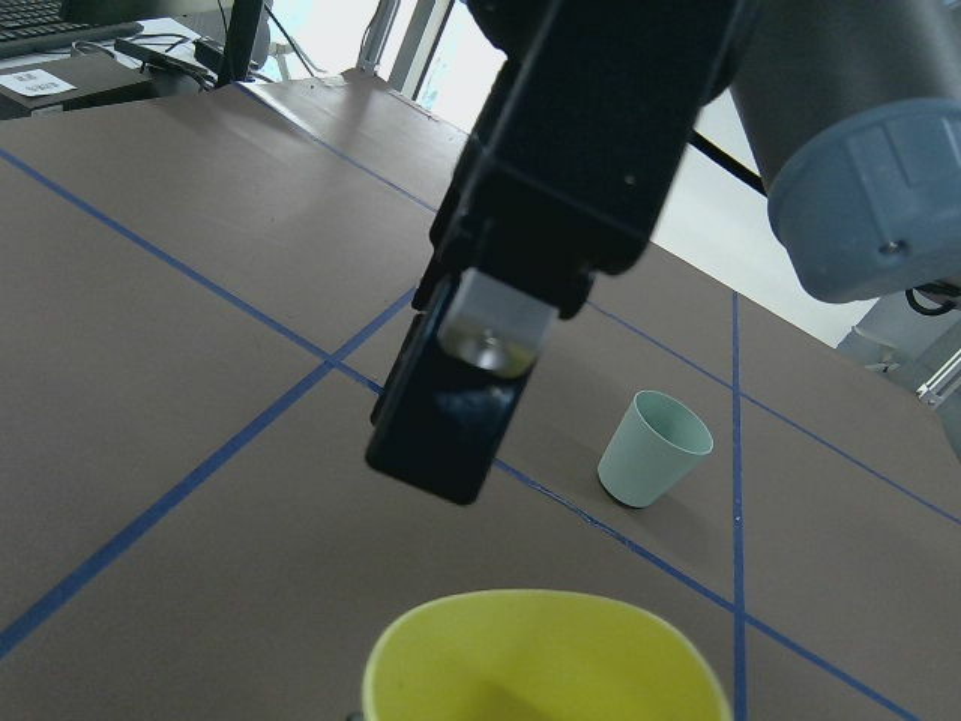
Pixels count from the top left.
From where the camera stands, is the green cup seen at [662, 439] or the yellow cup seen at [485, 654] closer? yellow cup
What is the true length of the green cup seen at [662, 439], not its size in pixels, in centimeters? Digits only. 10.5
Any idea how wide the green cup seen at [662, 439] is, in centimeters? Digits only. 6.9
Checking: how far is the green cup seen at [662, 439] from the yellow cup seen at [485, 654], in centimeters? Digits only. 41.9
